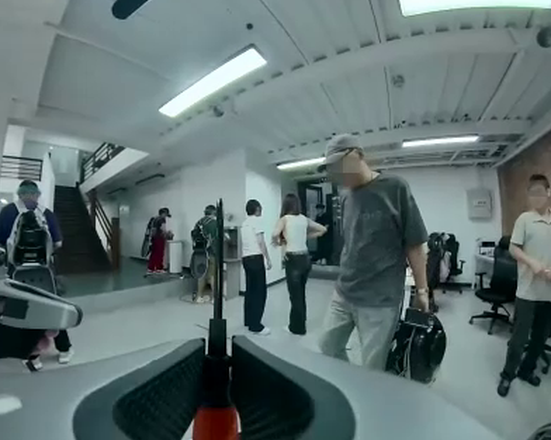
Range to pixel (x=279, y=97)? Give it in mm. 2752 mm, roughly.
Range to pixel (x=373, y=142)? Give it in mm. 3873 mm, roughly.
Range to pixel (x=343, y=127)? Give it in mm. 3735 mm, roughly.
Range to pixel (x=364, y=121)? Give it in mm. 3552 mm, roughly.
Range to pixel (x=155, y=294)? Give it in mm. 3156 mm, roughly.
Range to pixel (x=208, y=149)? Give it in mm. 3998 mm, roughly.
